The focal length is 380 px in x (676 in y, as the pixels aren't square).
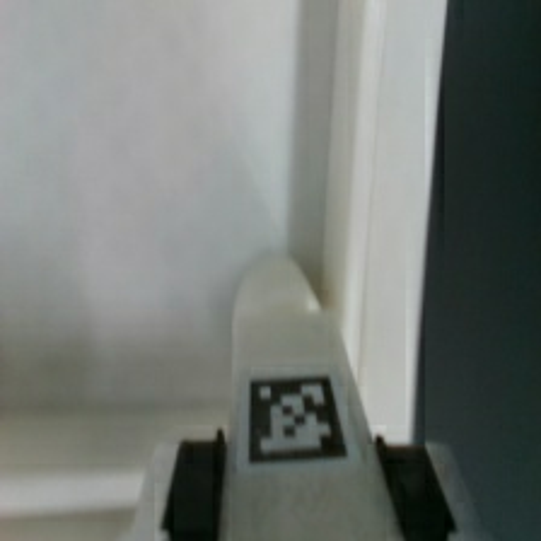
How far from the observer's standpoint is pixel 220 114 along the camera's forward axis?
5.35 inches

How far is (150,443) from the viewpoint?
132 millimetres

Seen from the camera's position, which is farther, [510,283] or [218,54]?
[510,283]

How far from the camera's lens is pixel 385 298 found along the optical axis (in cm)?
12.8

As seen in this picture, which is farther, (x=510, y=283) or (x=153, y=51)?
(x=510, y=283)

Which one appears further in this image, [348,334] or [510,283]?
[510,283]

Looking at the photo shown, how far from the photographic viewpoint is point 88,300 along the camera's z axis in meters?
0.14

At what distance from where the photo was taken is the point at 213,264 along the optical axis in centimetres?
14.2

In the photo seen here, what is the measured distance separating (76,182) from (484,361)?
0.17 m

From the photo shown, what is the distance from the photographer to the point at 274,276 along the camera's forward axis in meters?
0.14

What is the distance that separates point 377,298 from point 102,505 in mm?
97

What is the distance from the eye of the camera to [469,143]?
158mm

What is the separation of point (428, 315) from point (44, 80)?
0.16 meters

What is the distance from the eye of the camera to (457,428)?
180 millimetres

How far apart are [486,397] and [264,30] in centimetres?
13.9

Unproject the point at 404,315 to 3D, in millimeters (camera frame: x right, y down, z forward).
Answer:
(44, 9, 130)

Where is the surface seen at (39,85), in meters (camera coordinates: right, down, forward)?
(-0.077, -0.033, 0.126)

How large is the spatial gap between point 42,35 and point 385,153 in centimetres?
11.3

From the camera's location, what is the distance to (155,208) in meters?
0.14

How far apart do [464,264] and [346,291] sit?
0.07 meters

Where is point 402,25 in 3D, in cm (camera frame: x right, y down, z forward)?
(3.9, -4.1, 11.7)
